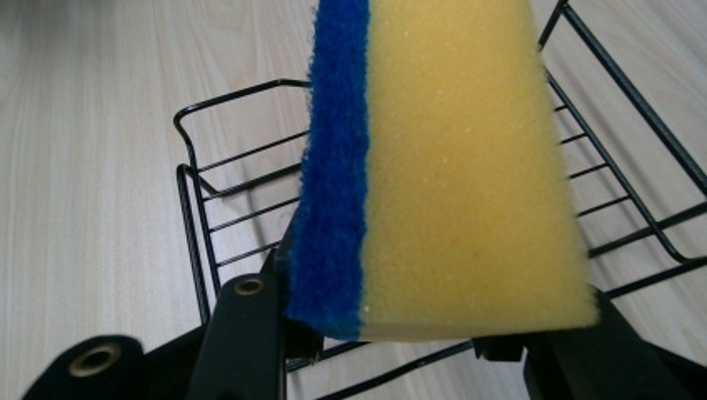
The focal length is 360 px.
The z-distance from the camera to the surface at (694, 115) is 20.7 centimeters.
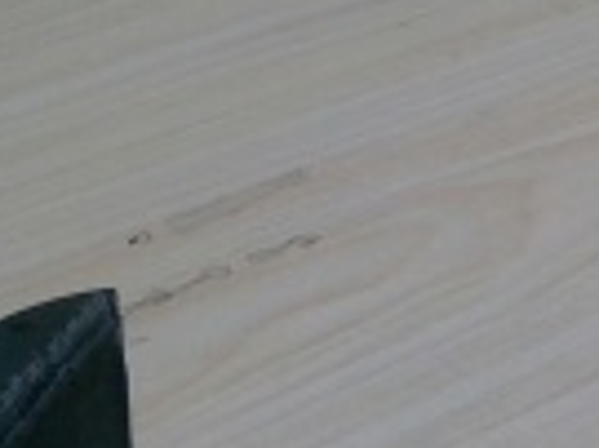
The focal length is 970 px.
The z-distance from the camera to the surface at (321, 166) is 27.5 centimeters.
